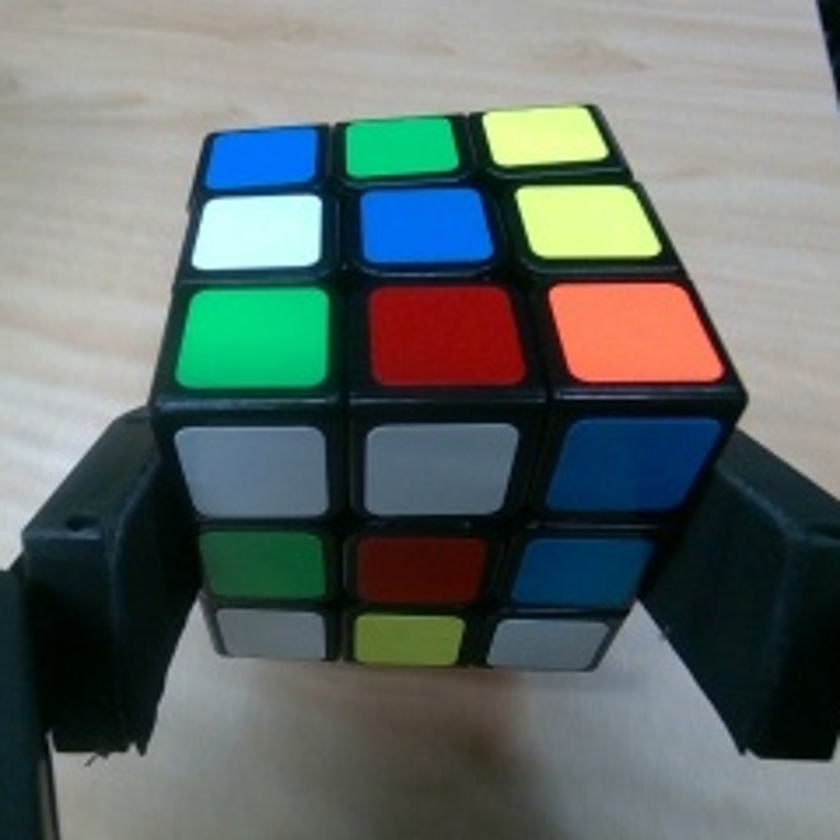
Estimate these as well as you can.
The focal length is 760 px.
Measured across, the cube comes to 5.3 centimetres.
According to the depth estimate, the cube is 7.1 centimetres from the camera.
